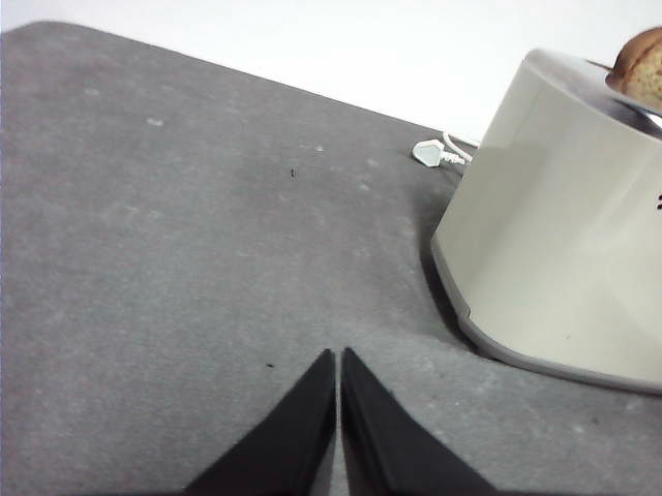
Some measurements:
- Tell me the up/down offset of the bread relative to the end effector's line of sight in the wrist image.
- 6.9 cm up.
- Looking at the image, is the bread situated on the gripper's left or right?
- Right.
- How far ahead of your fingertips is the bread, counting only the way the gripper faces?
- 21.8 cm.
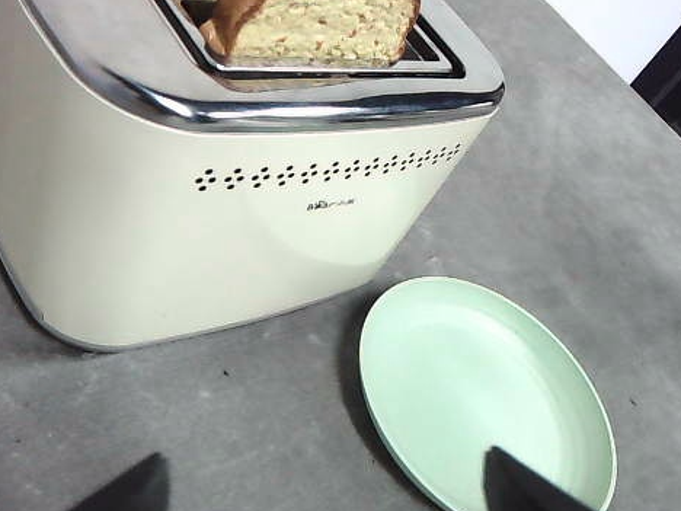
- Tell me the up/down offset of the bread at pixel (283,10) relative to the end effector's line of sight in the wrist image.
- 9.0 cm up.
- Looking at the image, is the bread at pixel (283,10) situated on the gripper's left or right?
- Left.
- How far ahead of your fingertips is the toaster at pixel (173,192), counting only the way the gripper faces?
- 16.6 cm.
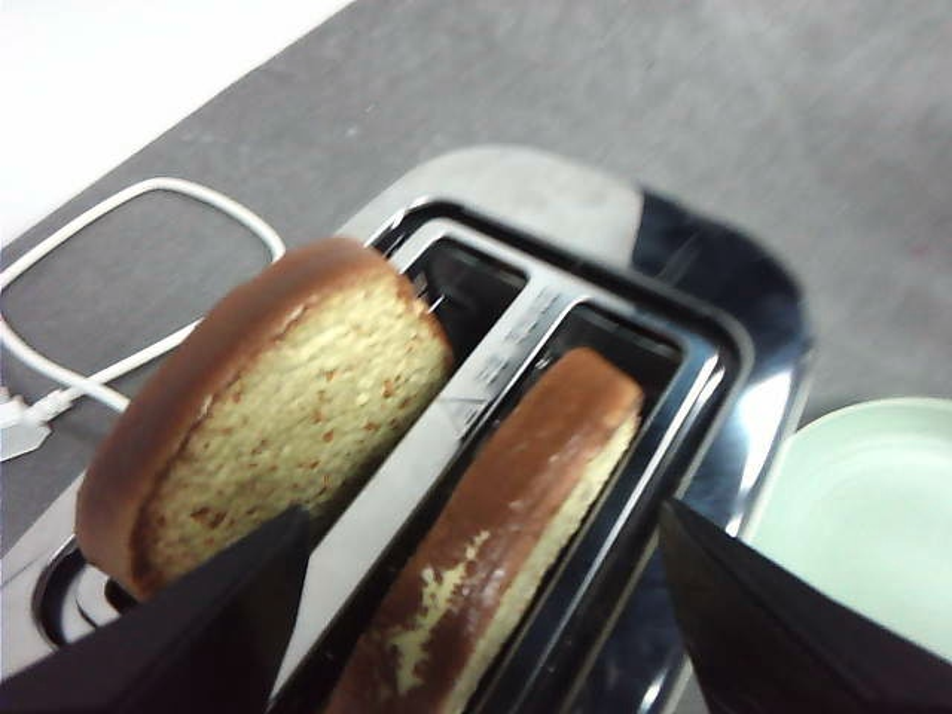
- Tell me the up/down offset of the bread at pixel (305,372) relative to the end effector's line of sight in the wrist image.
- 1.0 cm up.
- Looking at the image, is the bread at pixel (305,372) situated on the gripper's left or right?
- Left.
- How far ahead of your fingertips is the plate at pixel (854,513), counting only the way the gripper faces?
- 19.4 cm.
